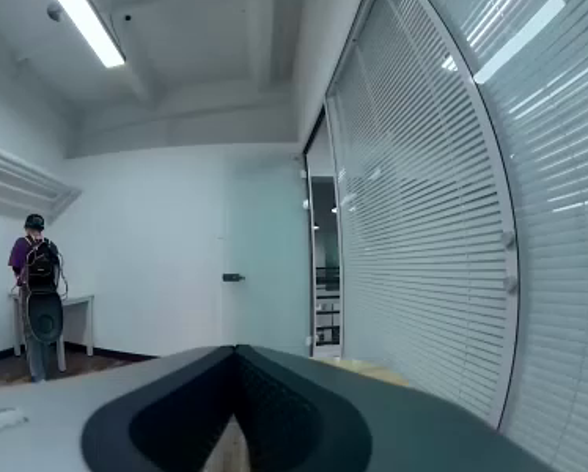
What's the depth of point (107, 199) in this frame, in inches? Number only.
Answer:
85.5
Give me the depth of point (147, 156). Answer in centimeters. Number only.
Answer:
228.7
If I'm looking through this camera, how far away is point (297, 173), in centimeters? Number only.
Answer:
247.2
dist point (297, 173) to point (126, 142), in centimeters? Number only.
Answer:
218.0
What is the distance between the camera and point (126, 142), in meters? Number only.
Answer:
2.367
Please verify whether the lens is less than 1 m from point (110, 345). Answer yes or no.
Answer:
No
